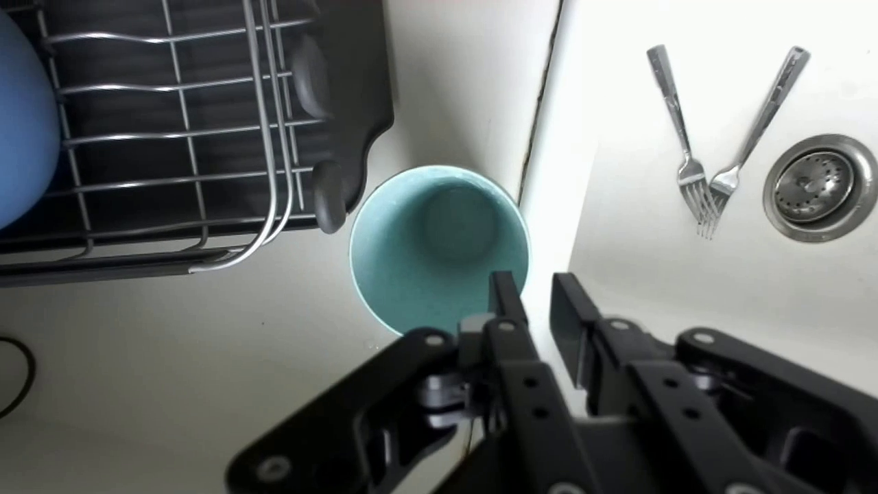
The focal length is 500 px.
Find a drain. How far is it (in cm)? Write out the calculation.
Pixel: (813, 189)
Edges: (820, 136), (820, 241)
Size in pixels = 241 - 136 = 105 px
Physical size ≈ 11.1 cm
Depth = focal length × physical size / size in pixels = 500 × 11.1 / 105 = 52.9 cm
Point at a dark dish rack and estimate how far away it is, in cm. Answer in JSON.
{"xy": [354, 75], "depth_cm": 35.0}
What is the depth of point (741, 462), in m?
0.075
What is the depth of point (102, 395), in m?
0.440
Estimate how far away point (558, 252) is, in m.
0.364
